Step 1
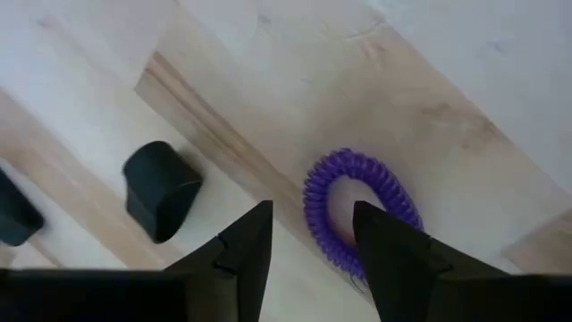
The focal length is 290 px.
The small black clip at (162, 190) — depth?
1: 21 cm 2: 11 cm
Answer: 2
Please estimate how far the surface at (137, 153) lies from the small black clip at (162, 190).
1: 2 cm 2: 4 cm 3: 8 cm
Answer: 1
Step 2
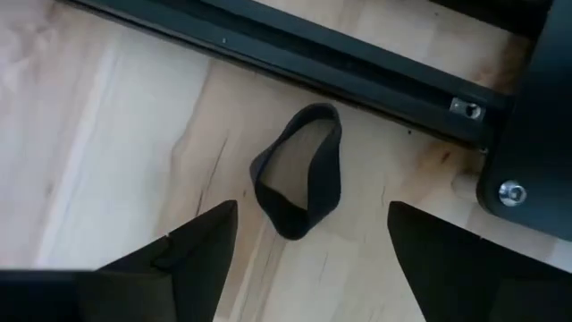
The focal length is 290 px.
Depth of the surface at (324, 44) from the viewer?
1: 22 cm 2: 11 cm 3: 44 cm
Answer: 2
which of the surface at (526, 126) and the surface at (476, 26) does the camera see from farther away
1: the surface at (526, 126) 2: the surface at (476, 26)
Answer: 2
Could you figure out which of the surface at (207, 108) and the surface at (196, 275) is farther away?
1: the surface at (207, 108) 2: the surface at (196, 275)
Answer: 1
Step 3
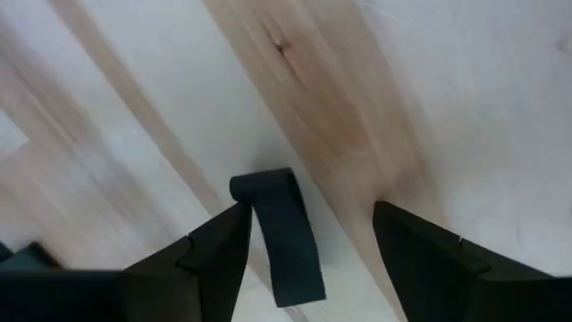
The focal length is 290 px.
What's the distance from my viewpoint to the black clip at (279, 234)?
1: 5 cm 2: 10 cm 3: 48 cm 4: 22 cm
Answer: 2
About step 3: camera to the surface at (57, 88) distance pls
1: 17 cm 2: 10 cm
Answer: 2
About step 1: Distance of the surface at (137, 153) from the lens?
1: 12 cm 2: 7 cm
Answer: 1
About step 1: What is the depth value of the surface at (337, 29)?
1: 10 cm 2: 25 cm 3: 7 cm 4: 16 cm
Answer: 1
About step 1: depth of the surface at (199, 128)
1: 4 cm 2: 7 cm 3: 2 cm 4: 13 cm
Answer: 4
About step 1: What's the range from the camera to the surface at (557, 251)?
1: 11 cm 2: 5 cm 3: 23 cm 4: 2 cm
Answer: 1
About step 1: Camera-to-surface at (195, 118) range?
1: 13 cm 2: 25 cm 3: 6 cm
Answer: 1
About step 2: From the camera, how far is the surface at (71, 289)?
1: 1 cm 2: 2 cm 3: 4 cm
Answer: 3
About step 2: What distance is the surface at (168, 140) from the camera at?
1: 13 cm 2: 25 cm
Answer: 1
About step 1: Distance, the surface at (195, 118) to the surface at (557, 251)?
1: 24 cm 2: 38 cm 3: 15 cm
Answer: 3
